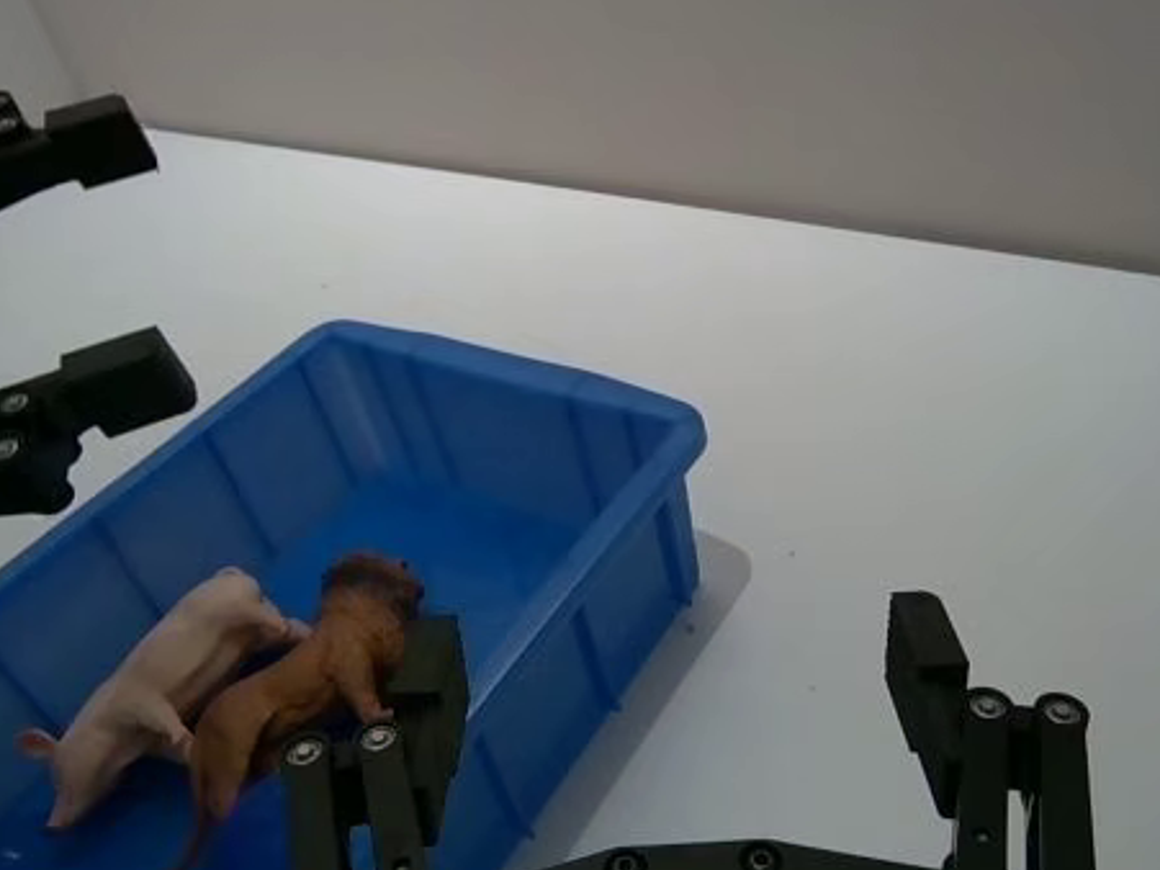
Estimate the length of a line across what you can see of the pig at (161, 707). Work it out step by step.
Real size ≈ 3.3 cm
Endpoints: (123, 663), (191, 743)
Apparent size = √((191 - 123)² + (743 - 663)²) = 105 px
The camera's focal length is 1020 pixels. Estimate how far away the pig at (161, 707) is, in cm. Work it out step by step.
Distance = focal length · real size / apparent size = 1020 · 3.3 / 105 = 32.1 cm
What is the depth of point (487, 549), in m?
0.386
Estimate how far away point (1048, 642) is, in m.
0.320
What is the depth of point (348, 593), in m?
0.336
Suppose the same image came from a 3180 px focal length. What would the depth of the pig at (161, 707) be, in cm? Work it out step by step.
Distance = focal length · real size / apparent size = 3180 · 3.3 / 105 = 99.9 cm
